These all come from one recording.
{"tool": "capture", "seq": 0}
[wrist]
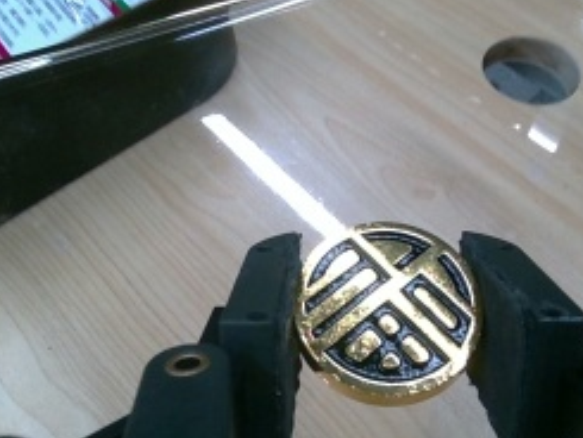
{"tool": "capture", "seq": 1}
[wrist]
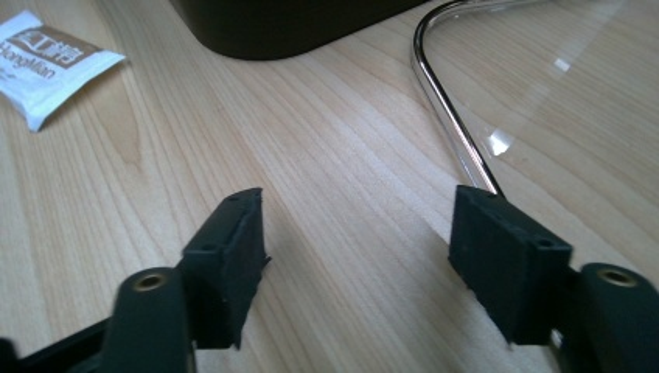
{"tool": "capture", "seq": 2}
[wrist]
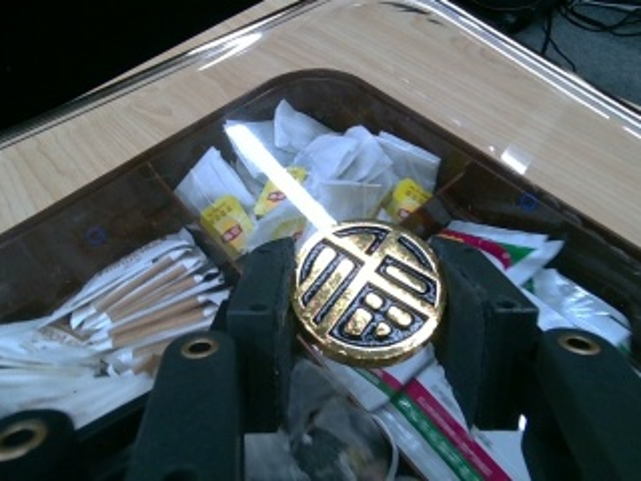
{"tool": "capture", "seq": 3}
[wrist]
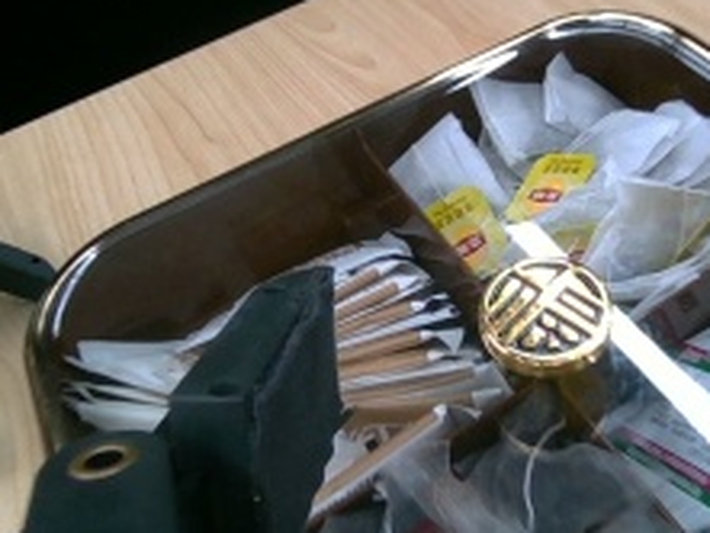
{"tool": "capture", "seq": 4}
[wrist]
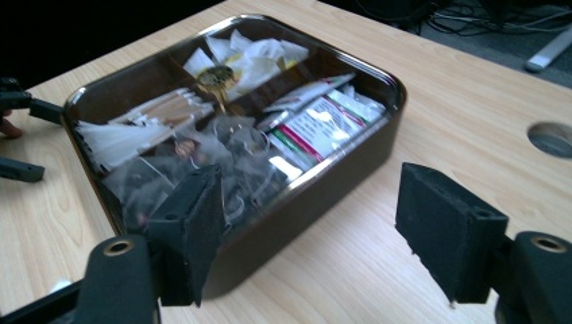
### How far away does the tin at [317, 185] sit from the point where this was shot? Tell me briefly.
Roughly 21.1 cm.

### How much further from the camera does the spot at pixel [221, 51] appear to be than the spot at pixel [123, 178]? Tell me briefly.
By about 12.5 cm.

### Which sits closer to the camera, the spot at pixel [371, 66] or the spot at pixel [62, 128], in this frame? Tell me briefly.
The spot at pixel [371, 66].

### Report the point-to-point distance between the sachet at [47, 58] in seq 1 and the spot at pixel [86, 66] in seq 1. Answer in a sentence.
I get 2.0 cm.

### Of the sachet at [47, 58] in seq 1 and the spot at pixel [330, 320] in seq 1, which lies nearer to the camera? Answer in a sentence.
The spot at pixel [330, 320] in seq 1 is closest.

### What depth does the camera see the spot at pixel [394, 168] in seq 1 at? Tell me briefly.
Around 12.3 cm.

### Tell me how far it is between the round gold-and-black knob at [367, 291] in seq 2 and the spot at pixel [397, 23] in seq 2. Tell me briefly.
Just about 39.0 cm.

